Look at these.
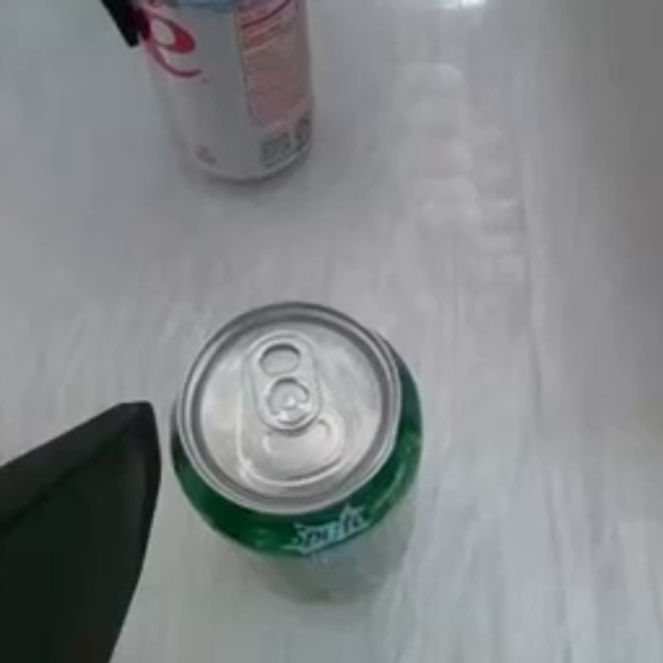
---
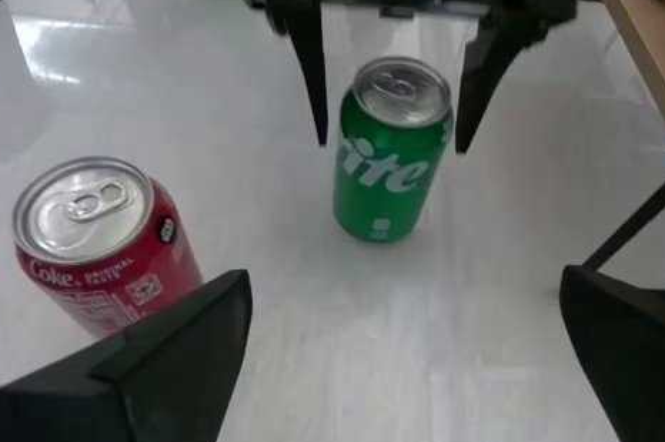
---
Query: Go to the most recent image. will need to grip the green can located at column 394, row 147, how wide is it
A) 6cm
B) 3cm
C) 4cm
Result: A
